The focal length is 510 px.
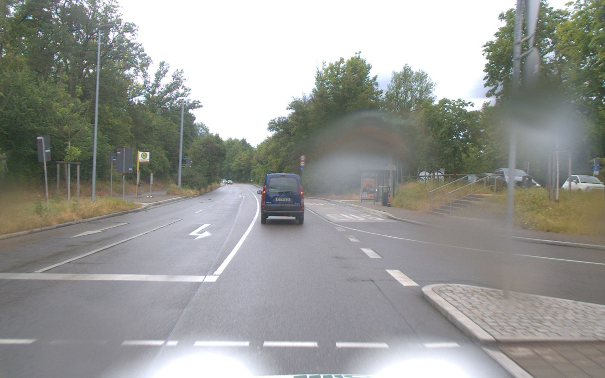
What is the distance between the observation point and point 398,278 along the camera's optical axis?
26.9ft

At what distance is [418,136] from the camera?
93.4 ft

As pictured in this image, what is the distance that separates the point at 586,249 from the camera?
1226cm

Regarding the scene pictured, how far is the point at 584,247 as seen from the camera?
41.6ft

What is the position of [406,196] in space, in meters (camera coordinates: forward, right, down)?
(31.83, 6.18, 0.62)

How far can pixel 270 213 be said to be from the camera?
1800cm

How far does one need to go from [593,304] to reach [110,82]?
50.2 m

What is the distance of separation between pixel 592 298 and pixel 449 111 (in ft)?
76.6

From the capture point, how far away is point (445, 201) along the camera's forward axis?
25717 millimetres

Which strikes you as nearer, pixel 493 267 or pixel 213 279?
pixel 213 279

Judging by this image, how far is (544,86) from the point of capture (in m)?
5.81

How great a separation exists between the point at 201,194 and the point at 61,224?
38.6 meters

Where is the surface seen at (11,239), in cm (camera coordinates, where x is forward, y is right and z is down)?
(1304, -759, 131)

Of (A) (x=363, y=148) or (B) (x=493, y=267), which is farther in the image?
(A) (x=363, y=148)

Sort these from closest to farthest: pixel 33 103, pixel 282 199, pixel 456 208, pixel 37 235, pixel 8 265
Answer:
pixel 8 265 → pixel 37 235 → pixel 282 199 → pixel 456 208 → pixel 33 103

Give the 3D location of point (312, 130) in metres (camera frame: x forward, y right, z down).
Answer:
(59.74, 0.56, -6.25)

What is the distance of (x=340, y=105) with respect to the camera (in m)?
58.8

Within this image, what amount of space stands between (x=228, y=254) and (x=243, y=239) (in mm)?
2732

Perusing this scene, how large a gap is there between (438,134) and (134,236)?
62.2 feet

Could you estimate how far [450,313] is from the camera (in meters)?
5.91

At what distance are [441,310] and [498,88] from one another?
85.6 ft

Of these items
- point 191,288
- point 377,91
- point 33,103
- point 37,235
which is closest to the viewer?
point 191,288

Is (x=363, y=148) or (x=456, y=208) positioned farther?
(x=363, y=148)
